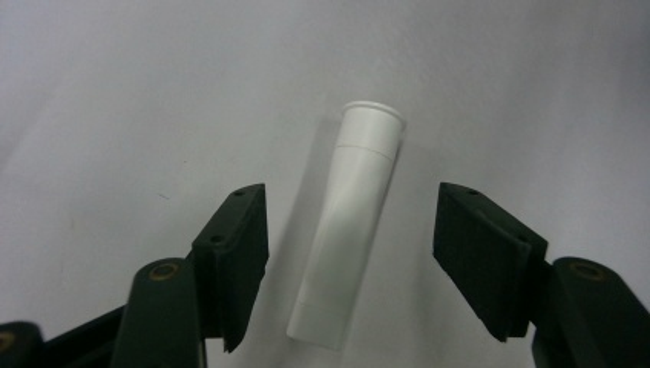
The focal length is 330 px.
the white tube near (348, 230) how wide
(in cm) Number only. 2.1
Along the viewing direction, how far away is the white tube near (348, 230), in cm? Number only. 11.8
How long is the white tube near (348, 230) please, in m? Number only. 0.088
